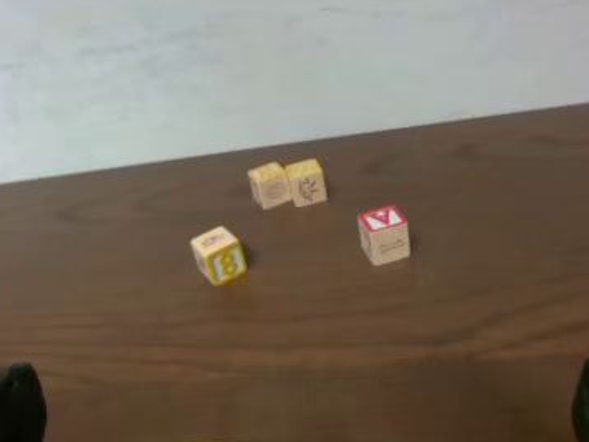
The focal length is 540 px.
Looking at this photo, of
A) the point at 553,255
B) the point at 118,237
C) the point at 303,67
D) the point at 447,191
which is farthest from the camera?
the point at 303,67

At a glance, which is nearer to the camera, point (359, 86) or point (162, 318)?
point (162, 318)

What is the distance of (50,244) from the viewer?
516 mm

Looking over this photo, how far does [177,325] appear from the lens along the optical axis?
38.2 centimetres

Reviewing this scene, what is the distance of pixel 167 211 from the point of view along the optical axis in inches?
20.89

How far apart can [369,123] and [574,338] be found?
33.5cm

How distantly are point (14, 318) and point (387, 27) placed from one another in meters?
0.426

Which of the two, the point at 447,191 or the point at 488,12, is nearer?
the point at 447,191

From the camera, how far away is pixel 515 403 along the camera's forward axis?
27.9cm

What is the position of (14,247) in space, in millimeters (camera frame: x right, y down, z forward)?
(-275, 26, 527)

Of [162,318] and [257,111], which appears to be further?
[257,111]

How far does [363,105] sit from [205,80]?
17.0 cm

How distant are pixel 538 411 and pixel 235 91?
1.406ft

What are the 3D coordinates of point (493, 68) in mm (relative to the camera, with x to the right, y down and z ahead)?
(202, -154, 537)

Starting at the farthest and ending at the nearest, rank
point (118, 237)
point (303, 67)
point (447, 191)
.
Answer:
point (303, 67)
point (118, 237)
point (447, 191)

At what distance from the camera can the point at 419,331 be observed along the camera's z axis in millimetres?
334

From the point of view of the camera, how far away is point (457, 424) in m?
0.275

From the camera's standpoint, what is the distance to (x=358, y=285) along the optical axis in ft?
1.253

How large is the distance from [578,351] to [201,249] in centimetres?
25.4

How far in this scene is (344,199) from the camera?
1.594 ft

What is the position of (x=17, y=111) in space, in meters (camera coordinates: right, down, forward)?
(-0.320, -0.126, 0.616)

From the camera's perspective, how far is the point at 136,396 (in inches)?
13.12

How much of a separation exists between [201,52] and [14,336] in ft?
1.068
